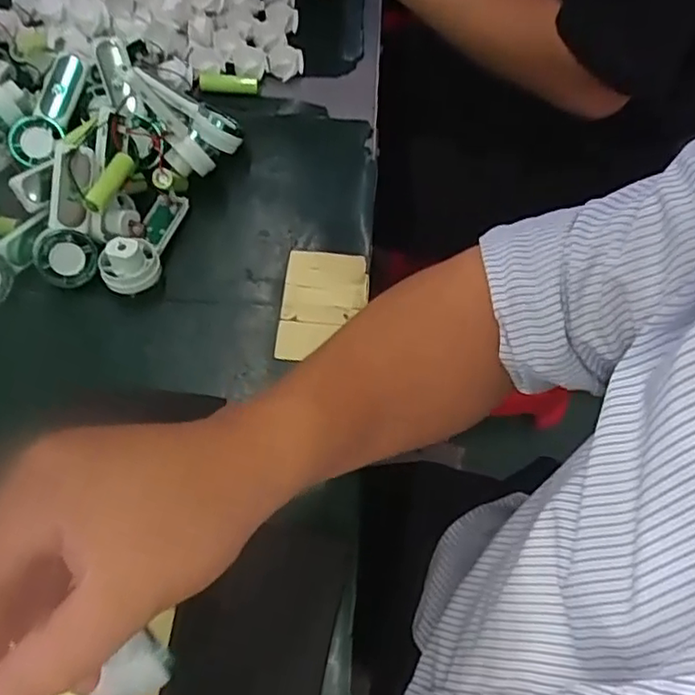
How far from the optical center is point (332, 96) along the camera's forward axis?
56.0 cm

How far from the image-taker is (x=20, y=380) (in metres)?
0.467

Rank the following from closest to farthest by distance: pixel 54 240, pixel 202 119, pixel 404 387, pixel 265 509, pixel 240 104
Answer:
pixel 265 509 → pixel 404 387 → pixel 54 240 → pixel 202 119 → pixel 240 104

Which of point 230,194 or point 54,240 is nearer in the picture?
point 54,240

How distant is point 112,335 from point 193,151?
0.478ft

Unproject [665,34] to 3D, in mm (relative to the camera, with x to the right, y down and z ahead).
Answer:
(281, -276, 563)

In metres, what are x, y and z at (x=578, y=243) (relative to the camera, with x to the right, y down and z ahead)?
(0.117, -0.053, 0.320)

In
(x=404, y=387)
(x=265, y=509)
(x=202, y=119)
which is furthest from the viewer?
(x=202, y=119)

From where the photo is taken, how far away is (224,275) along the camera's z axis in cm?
46.5

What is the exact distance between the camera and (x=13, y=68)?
1.727ft

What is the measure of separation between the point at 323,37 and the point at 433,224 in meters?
0.379

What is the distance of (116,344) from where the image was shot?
46.7 centimetres

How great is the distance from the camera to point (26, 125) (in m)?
0.477

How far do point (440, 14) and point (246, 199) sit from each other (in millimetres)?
234

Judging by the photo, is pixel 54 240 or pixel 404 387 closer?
pixel 404 387

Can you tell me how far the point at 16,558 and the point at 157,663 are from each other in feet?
0.342

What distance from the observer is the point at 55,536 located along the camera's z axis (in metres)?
0.209

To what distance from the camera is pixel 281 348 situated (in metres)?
0.432

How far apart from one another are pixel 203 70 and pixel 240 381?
0.298 m

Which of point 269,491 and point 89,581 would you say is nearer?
point 89,581

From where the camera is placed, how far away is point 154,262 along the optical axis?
0.443 meters

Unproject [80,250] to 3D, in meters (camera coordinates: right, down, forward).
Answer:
(-0.182, -0.066, 0.436)

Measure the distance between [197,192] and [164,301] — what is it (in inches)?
3.67
